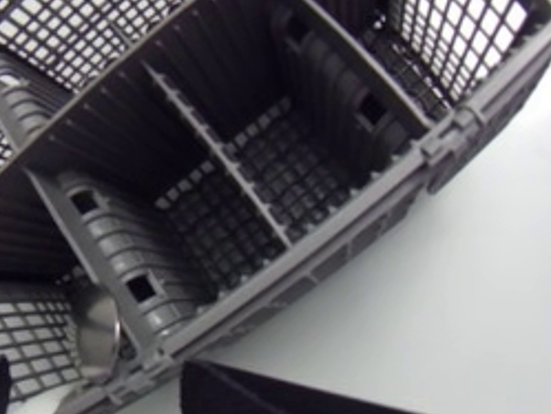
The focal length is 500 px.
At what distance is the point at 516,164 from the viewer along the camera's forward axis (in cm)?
23.3

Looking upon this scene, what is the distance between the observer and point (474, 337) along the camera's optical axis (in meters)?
0.223

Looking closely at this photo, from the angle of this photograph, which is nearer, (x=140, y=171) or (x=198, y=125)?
(x=198, y=125)

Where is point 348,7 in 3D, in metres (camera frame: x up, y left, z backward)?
(0.084, -0.036, -0.204)

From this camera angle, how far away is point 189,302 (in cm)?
17.8

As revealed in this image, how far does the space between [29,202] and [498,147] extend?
21.6 centimetres

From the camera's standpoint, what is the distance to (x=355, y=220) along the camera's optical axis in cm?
12.3

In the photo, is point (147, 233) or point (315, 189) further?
point (315, 189)

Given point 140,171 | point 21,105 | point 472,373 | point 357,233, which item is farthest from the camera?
point 472,373

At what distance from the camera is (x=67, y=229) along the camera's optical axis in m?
0.144

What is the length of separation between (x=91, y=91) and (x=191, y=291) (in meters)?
0.088

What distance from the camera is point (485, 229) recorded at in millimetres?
231

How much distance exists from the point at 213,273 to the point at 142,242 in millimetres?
69

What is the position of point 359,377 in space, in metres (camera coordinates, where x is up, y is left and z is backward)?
(-0.077, -0.043, -0.226)

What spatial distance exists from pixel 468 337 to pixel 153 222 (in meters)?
0.157

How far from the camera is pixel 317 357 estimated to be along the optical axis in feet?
0.754

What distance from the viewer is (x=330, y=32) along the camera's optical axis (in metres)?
0.143

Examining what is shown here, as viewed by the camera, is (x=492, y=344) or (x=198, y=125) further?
(x=492, y=344)

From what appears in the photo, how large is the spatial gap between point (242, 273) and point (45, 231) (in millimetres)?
94

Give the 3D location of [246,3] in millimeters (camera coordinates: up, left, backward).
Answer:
(65, 6, -154)

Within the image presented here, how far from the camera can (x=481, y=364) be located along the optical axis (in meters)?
0.221

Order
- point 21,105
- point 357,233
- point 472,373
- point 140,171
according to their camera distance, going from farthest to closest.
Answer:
point 472,373, point 140,171, point 21,105, point 357,233

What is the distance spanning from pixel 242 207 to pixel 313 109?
0.061 m
